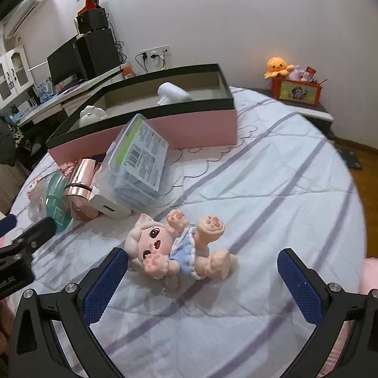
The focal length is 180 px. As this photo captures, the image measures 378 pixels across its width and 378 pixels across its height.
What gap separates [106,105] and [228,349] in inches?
19.47

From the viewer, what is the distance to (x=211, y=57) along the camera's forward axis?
104.4 cm

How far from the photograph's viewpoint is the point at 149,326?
0.096 metres

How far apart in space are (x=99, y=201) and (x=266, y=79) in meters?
1.391

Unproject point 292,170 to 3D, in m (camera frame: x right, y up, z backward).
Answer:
(0.107, 0.021, -0.164)

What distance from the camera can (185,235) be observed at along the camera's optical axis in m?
0.106

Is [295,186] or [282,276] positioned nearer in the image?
[282,276]

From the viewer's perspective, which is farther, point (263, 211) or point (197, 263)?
point (263, 211)

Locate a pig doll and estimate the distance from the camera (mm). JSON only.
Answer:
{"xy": [176, 250], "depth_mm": 102}

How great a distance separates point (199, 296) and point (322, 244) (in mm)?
104

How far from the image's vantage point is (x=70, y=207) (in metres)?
0.157

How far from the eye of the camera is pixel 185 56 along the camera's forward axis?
1077mm

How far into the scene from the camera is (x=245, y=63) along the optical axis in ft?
3.316

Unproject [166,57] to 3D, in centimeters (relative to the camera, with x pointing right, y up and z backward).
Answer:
(-19.4, 101.6, -110.4)

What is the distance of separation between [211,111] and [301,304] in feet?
0.606

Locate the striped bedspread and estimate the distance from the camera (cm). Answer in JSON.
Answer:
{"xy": [263, 186], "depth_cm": 15.7}

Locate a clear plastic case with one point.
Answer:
[137, 162]

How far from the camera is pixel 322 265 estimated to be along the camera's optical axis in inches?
3.87

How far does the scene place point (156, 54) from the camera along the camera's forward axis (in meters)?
1.087

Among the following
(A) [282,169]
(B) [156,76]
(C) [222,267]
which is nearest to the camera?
(C) [222,267]
